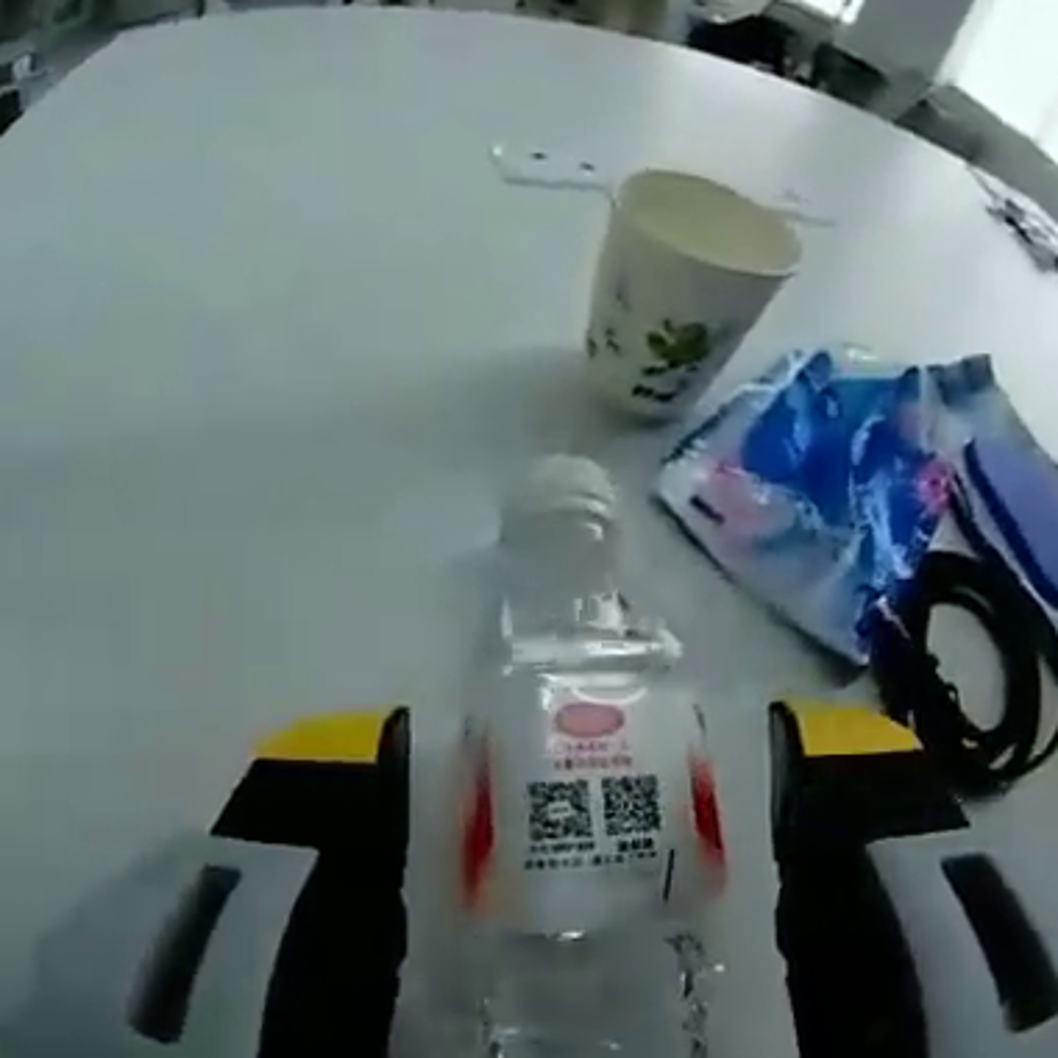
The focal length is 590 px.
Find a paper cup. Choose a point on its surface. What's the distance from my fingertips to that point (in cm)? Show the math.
Where the fingertips would meet: at (558, 689), depth: about 12.4 cm
Paper cup: at (694, 260), depth: about 16.8 cm
Ahead = object depth - fingertip depth = 16.8 - 12.4 = 4.4 cm
Right of the fingertips: about 4.0 cm
Down from the fingertips: about -11.1 cm
Total distance = sqrt(ahead^2 + right^2 + down^2) = sqrt(4.4^2 + 4.0^2 + (-11.1)^2) = 12.6 cm
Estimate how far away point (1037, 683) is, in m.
0.191
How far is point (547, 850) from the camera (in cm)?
8.8
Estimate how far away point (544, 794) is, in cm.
9.4
